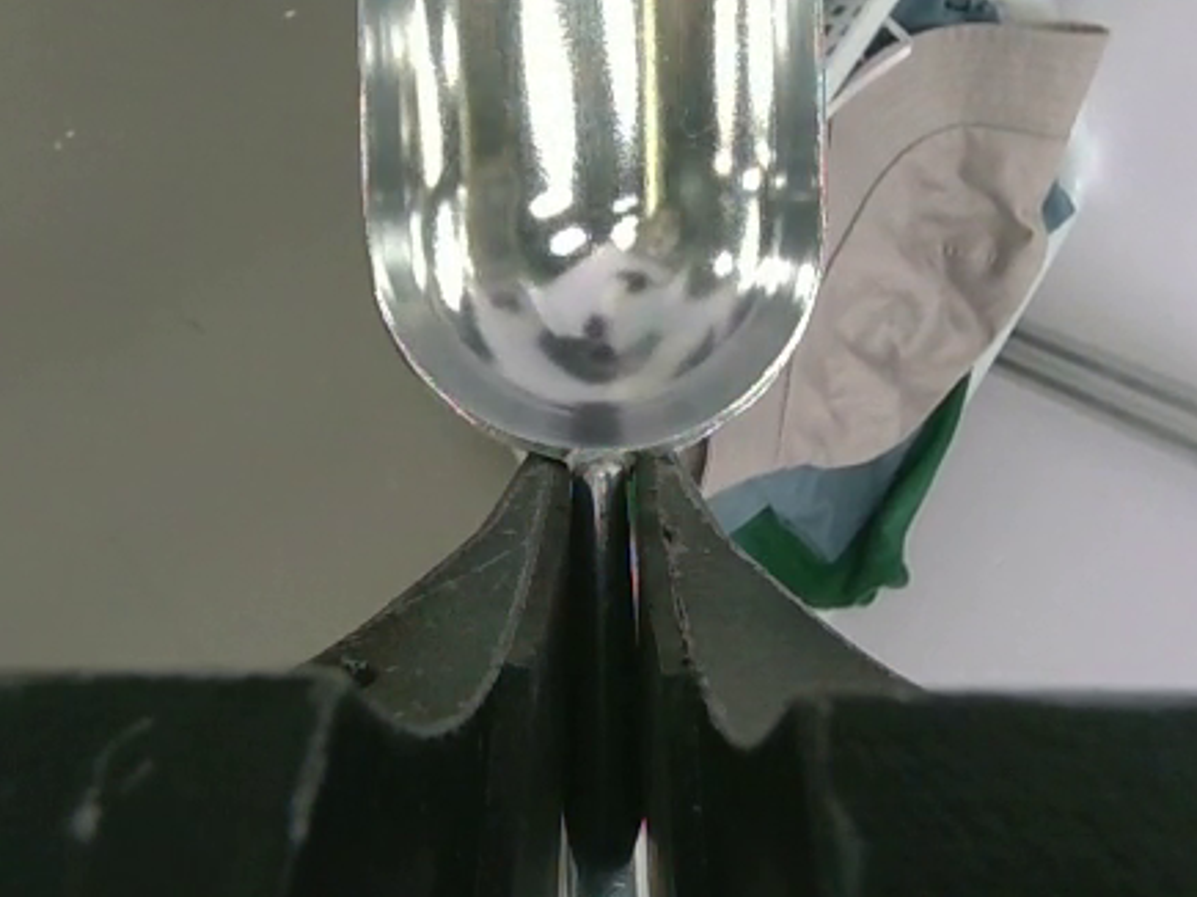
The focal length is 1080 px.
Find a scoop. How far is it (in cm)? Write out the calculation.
Pixel: (595, 119)
Endpoints: (361, 57), (818, 50)
Size in pixels = √((818 − 361)² + (57 − 50)²) = 457 px
Physical size ≈ 5.0 cm
Depth = focal length × physical size / size in pixels = 1080 × 5.0 / 457 = 11.8 cm
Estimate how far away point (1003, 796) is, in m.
0.032
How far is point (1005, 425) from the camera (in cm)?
69.1
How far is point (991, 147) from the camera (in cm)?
54.0
